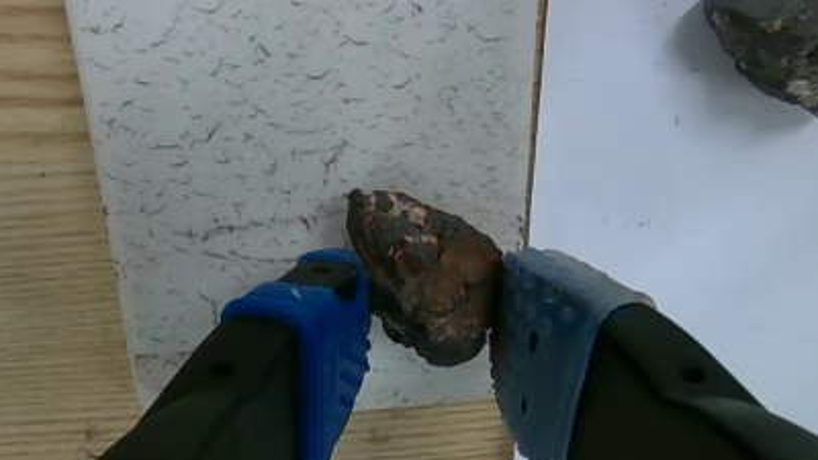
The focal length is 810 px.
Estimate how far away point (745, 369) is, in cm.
14.8
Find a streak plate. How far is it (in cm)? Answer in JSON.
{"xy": [293, 31], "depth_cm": 10.4}
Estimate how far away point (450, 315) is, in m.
0.128
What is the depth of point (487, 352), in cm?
13.6
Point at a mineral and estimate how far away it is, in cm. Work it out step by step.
Pixel: (422, 272)
Endpoints: (369, 273), (497, 289)
Size in pixels = sqrt((497 - 369)^2 + (289 - 273)^2) = 129 px
True size: about 2.1 cm
Distance = focal length * true size / size in pixels = 810 * 2.1 / 129 = 13.2 cm
